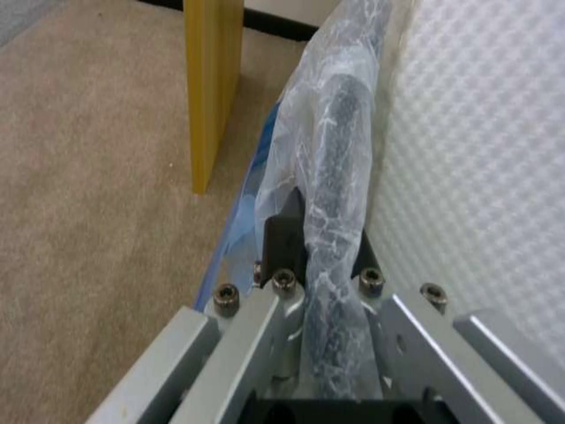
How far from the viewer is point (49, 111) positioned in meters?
0.61

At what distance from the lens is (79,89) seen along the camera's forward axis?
0.66 metres

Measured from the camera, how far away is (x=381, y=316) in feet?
0.30

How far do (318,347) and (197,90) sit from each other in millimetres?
408

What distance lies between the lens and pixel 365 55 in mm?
117

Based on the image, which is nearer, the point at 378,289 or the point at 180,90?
the point at 378,289

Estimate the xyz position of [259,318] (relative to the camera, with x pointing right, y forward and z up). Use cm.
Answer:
(-0.7, 8.1, -2.3)

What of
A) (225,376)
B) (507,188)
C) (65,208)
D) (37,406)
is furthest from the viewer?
(65,208)

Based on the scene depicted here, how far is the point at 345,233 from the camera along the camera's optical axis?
0.10 meters

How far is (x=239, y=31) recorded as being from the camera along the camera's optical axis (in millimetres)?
712

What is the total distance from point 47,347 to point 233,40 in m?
0.54

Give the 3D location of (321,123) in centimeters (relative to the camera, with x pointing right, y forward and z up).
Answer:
(1.5, 11.2, 2.6)

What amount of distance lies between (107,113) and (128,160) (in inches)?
5.34

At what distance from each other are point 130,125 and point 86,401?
17.11 inches

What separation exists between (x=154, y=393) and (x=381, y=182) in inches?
6.12

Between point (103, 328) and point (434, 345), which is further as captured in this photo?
point (103, 328)

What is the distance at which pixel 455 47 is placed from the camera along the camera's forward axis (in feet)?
0.50

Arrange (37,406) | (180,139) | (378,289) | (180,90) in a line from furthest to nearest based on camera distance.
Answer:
1. (180,90)
2. (180,139)
3. (37,406)
4. (378,289)

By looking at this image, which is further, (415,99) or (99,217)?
(99,217)

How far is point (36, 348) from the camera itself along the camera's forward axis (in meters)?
0.37

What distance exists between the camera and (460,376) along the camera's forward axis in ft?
0.21

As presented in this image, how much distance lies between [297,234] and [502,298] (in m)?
0.12

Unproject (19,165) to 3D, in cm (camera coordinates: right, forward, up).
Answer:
(-48.7, 52.3, 6.3)
